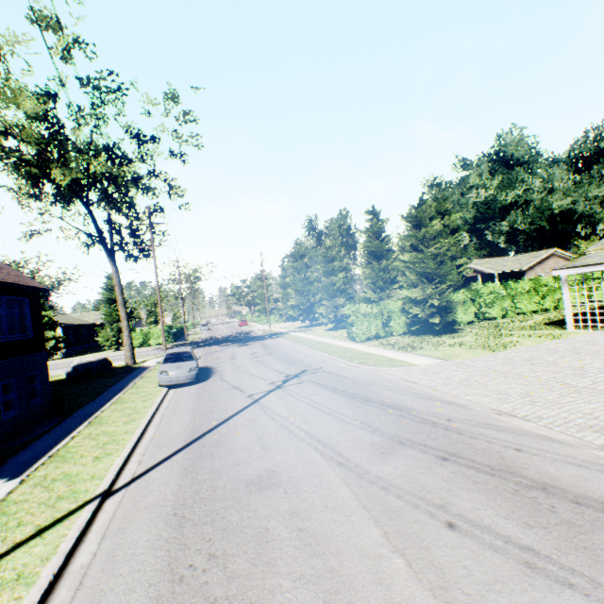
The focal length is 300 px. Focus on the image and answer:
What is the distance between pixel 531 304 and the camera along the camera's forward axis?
26.8 meters

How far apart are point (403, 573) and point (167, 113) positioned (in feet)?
94.0

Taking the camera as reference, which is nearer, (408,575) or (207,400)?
(408,575)

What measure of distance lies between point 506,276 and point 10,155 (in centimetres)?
5318

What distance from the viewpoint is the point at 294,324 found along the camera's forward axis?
178ft

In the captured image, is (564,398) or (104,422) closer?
(564,398)

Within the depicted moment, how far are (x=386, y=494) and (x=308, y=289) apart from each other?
3712 centimetres

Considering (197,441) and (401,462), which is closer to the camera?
(401,462)

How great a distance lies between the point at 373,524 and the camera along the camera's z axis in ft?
14.5

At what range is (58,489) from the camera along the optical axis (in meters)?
6.33

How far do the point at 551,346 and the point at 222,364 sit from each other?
1804 centimetres

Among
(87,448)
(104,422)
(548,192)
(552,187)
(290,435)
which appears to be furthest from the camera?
(548,192)

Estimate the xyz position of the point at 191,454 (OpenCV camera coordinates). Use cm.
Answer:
(-273, 376, 745)

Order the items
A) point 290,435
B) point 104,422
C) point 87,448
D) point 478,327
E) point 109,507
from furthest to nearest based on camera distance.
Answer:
1. point 478,327
2. point 104,422
3. point 87,448
4. point 290,435
5. point 109,507

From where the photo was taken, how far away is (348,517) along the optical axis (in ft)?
15.2

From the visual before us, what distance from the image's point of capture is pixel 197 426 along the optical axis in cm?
933

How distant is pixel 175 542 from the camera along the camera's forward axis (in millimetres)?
4566

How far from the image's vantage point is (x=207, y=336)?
5009cm

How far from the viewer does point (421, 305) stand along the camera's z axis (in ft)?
69.9

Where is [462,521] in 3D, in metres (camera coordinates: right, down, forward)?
(2.27, 3.10, 4.26)

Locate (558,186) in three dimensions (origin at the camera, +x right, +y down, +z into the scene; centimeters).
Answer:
(4491, -2027, 5294)

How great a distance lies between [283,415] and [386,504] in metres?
4.87

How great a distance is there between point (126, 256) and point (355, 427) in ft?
93.8
